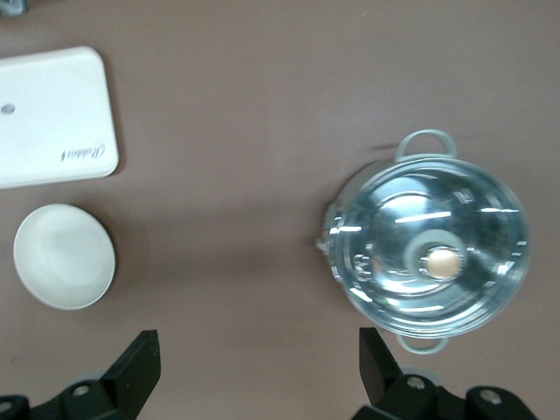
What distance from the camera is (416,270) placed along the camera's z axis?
0.408 meters

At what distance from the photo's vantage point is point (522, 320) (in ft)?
1.867

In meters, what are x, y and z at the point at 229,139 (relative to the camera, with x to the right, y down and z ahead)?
(-0.089, -0.122, 0.576)

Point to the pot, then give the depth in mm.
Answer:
[431,258], 391 mm

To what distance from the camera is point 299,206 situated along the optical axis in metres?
0.581

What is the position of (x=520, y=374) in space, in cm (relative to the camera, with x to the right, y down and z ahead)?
(41.3, 28.3, 58.2)

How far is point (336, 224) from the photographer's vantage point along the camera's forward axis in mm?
472

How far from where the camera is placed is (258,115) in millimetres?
566

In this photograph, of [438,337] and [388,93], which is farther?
[388,93]

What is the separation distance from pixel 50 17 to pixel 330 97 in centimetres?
50.1

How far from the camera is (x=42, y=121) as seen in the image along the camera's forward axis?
602 millimetres

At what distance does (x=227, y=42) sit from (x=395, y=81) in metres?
0.281

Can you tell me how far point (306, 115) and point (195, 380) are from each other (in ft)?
1.760

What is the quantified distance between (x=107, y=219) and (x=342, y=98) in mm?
471

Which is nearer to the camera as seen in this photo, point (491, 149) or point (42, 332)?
point (491, 149)

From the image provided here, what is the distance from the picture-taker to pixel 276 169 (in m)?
0.575

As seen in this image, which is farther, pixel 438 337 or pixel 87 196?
pixel 87 196

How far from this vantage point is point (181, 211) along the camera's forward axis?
60.4 cm
